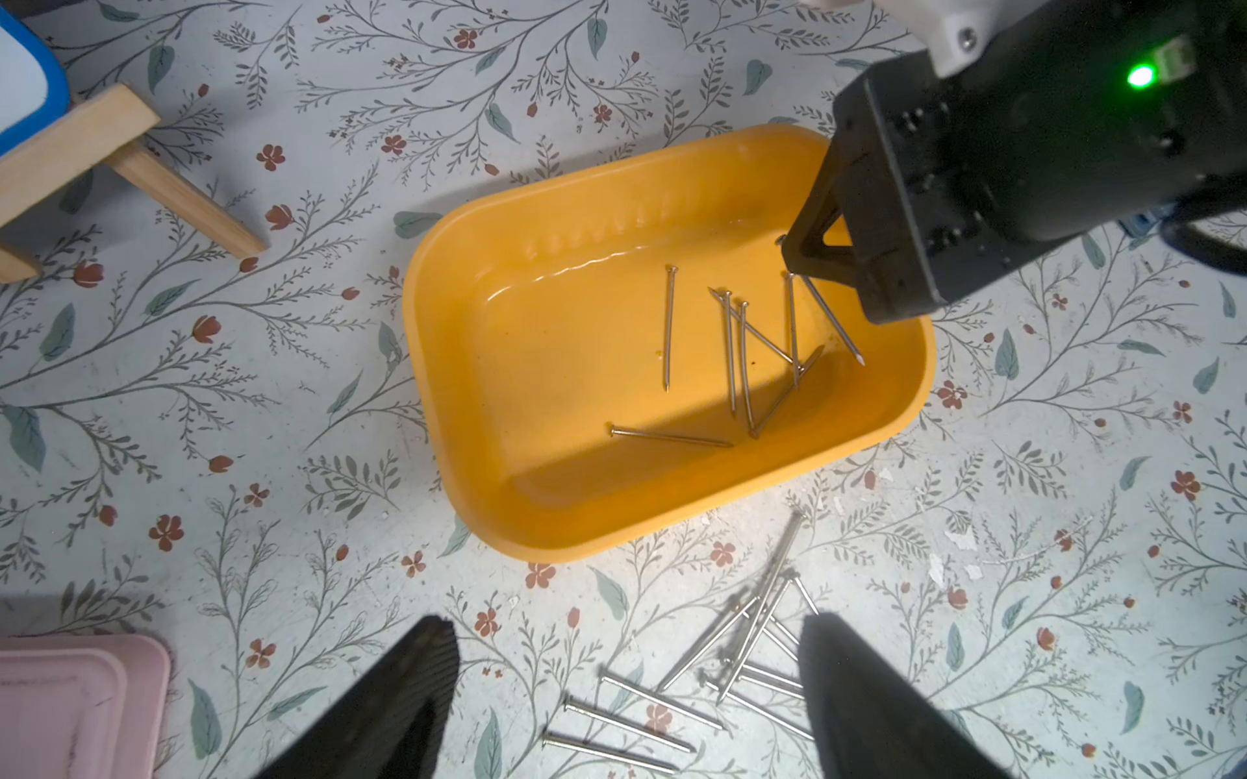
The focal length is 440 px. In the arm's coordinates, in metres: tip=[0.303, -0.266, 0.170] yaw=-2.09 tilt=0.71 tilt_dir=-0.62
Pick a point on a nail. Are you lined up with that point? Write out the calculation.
Nail: pixel (617, 431)
Spot straight below the gripper: (599, 554)
Offset right in the picture ≈ 0.009 m
Offset up in the picture ≈ 0.065 m
Picture right, in the arm's axes = (cos(yaw), sin(yaw)) = (cos(-2.09), sin(-2.09)) = (-0.496, -0.868)
Picture up, in the arm's axes = (-sin(yaw), cos(yaw)) = (0.868, -0.496)
Move = offset right × picture right + offset up × picture up = 0.009 × (-0.496, -0.868) + 0.065 × (0.868, -0.496) = (0.052, -0.040) m
Target = tip + move = (0.303, -0.266) + (0.052, -0.040) = (0.355, -0.306) m
Length of the move = √(0.052² + (-0.040)²) = 0.066 m
Lined up (within 0.02 m)? 0.066 ≥ 0.02, so no
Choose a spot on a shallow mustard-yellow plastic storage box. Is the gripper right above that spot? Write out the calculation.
Shallow mustard-yellow plastic storage box: pixel (534, 293)
Spot straight below the gripper: (599, 554)
Offset right in the picture ≈ -0.042 m
Offset up in the picture ≈ 0.143 m
Picture right, in the arm's axes = (cos(yaw), sin(yaw)) = (cos(-2.09), sin(-2.09)) = (-0.496, -0.868)
Picture up, in the arm's axes = (-sin(yaw), cos(yaw)) = (0.868, -0.496)
Move = offset right × picture right + offset up × picture up = -0.042 × (-0.496, -0.868) + 0.143 × (0.868, -0.496) = (0.145, -0.034) m
Target = tip + move = (0.303, -0.266) + (0.145, -0.034) = (0.448, -0.300) m
Length of the move = √(0.145² + (-0.034)²) = 0.149 m
Lined up (within 0.02 m)? 0.149 ≥ 0.02, so no
